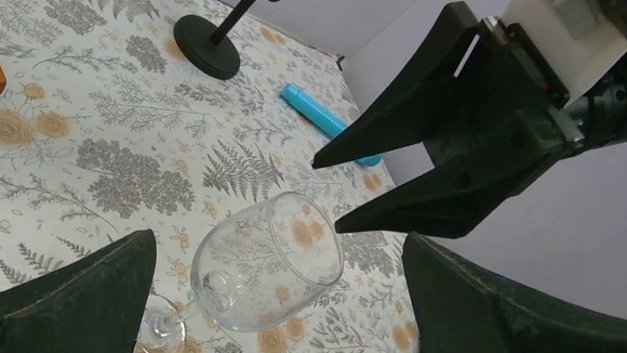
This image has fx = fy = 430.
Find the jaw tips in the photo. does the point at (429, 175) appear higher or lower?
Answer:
In the photo, the point at (429, 175) appears higher than the jaw tips.
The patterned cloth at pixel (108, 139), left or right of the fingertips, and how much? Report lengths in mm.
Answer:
It comes to 182mm left.
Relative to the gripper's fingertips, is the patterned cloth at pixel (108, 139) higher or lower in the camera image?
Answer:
The patterned cloth at pixel (108, 139) is higher in the camera image.
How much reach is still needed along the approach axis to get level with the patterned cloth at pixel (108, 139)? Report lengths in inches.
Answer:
9.4in forward.
